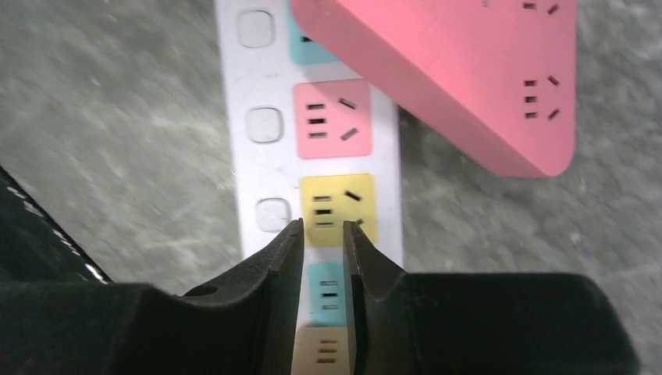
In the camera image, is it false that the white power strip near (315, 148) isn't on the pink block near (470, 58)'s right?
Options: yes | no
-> no
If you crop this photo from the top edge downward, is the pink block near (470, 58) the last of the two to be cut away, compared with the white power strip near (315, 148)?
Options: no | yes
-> no
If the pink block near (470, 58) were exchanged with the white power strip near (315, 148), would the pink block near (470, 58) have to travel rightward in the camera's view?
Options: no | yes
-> no
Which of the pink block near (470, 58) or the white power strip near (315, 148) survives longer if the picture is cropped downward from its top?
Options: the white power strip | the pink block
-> the white power strip
